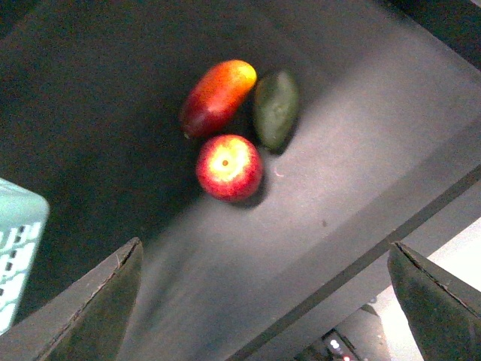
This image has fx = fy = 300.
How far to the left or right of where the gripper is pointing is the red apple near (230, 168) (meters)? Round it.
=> 0.02 m left
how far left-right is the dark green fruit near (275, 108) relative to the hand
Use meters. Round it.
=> 0.03 m right
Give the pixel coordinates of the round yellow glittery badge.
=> This photo doesn't show any round yellow glittery badge.
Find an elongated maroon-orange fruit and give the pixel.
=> (216, 97)
